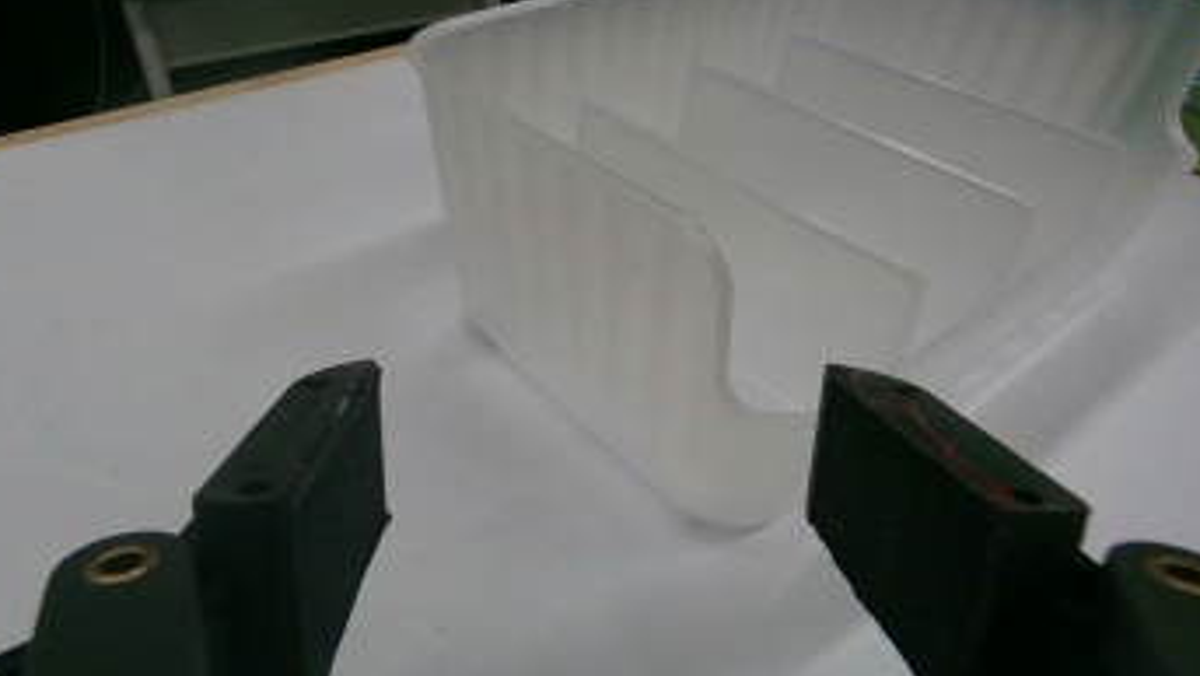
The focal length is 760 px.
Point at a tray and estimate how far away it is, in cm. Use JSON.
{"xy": [606, 285], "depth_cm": 17.2}
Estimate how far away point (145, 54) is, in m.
1.425
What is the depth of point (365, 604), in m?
0.183
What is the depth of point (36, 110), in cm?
143.6
